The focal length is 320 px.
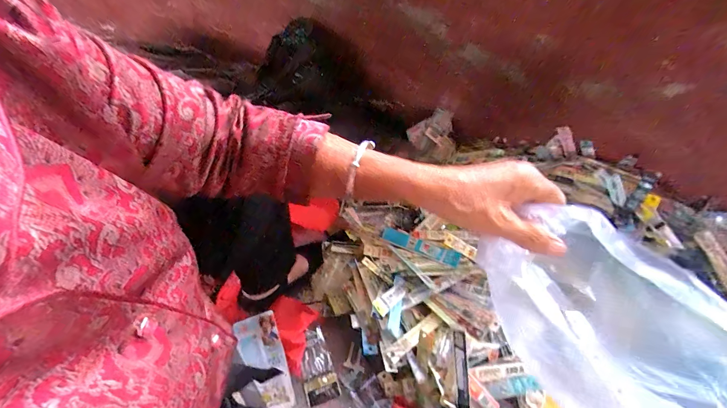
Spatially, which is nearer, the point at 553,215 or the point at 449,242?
the point at 553,215

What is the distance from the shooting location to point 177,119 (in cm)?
24.0

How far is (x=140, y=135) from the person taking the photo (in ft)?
0.745

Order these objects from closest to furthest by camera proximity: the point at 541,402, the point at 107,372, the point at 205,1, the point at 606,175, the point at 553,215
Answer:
the point at 107,372 → the point at 553,215 → the point at 541,402 → the point at 606,175 → the point at 205,1

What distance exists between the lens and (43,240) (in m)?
0.126

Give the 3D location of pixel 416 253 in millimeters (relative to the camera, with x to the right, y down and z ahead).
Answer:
(115, 106, 692)

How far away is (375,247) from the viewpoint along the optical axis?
28.00 inches

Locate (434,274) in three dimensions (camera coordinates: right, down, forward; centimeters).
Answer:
(14.2, 14.3, 64.3)

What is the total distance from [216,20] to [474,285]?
1098mm

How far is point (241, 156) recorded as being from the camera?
0.927 feet

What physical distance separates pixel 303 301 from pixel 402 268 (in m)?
0.227

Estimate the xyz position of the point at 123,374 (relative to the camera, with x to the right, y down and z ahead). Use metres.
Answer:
(-0.124, 0.089, 0.166)

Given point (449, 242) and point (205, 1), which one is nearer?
point (449, 242)

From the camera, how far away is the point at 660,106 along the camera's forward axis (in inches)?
29.16

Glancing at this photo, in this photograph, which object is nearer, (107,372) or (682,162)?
(107,372)

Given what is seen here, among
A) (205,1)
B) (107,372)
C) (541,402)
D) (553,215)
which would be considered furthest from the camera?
(205,1)

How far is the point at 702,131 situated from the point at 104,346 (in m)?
1.125

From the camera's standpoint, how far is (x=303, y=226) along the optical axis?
72.6 cm

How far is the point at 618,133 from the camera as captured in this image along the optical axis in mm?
842

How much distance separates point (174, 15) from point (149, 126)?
1.110m

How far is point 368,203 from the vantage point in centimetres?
78.5

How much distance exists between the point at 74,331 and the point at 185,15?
121.3cm

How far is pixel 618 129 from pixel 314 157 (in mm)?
913
